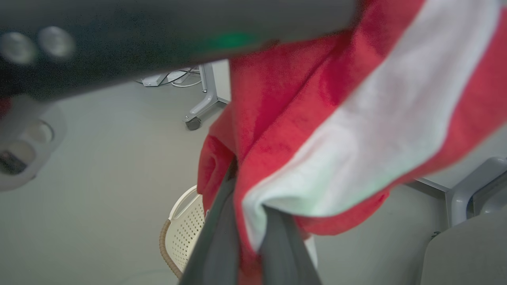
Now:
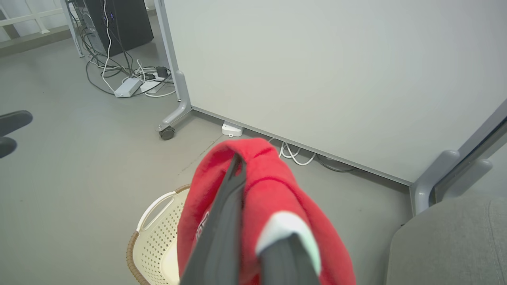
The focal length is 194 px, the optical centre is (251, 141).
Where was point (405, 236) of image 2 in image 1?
[444, 246]
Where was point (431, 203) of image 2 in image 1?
[469, 212]
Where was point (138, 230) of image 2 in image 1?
[170, 219]
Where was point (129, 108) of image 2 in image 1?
[157, 97]
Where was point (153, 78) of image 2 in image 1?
[180, 69]
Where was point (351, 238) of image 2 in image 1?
[380, 242]
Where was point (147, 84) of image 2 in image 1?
[173, 74]
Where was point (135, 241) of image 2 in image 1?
[167, 229]
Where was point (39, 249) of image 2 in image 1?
[74, 230]
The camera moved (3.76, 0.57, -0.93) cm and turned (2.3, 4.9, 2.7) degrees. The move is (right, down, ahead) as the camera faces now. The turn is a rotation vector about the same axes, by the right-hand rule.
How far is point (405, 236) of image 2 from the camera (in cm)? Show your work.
Match in image 1: (444, 246)
Lens distortion: too large to triangulate
Depth ≈ 39.1 cm
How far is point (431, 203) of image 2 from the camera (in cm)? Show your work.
Match in image 1: (469, 212)
Lens distortion: too large to triangulate
Depth ≈ 56.5 cm
